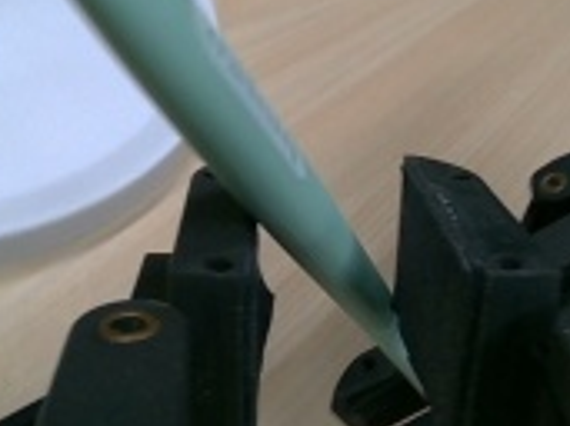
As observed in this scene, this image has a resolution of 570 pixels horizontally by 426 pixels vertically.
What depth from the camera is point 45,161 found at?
8.04 inches

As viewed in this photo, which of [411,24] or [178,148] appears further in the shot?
[411,24]

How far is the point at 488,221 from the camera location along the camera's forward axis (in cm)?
9.1

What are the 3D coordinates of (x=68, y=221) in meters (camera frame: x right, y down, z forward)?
(-0.058, 0.002, 0.196)

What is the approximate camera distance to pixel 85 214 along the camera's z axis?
0.198m

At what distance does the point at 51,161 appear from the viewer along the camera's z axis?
0.205 metres

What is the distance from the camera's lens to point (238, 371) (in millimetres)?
83

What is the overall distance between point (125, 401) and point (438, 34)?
11.68 inches

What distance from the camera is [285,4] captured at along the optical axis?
0.305m

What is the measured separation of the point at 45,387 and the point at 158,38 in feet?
0.410

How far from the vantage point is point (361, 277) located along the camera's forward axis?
0.354ft

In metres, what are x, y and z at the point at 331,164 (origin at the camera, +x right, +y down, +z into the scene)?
(0.016, -0.017, 0.255)

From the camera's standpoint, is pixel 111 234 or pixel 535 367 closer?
pixel 535 367

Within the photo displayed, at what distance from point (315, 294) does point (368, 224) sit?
0.038 metres

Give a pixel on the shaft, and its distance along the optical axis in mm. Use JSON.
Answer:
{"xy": [158, 18], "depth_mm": 75}

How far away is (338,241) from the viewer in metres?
0.102

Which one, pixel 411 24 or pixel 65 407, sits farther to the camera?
pixel 411 24

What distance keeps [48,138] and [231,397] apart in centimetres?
14.7
